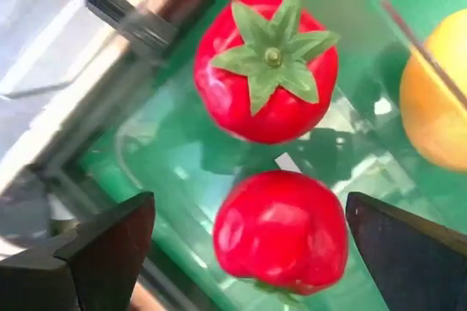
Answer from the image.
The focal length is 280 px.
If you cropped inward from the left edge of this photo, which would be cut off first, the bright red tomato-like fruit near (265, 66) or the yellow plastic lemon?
the bright red tomato-like fruit
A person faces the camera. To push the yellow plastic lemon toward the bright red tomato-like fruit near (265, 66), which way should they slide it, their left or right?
right
